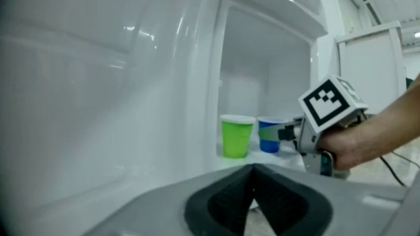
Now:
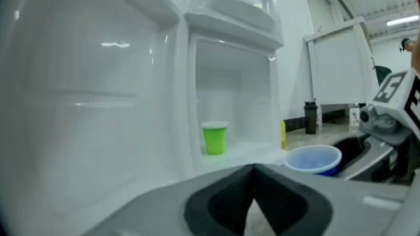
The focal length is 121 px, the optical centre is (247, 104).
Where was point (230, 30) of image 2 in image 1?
[272, 0]
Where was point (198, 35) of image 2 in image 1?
[232, 1]
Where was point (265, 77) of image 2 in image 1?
[305, 68]
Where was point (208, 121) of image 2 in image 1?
[229, 113]
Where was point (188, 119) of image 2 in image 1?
[206, 104]
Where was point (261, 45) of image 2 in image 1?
[302, 29]
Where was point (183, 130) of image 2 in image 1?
[197, 118]
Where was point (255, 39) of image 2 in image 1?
[298, 18]
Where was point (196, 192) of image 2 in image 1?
on the gripper
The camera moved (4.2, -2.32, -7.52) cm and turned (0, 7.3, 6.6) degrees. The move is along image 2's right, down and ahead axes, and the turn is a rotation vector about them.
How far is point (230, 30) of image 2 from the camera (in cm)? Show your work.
In image 1: (272, 0)
Lens distortion: too large to triangulate
Depth ≈ 26.9 cm
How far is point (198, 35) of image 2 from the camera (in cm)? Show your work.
In image 1: (232, 1)
Lens distortion: too large to triangulate
Depth ≈ 25.2 cm
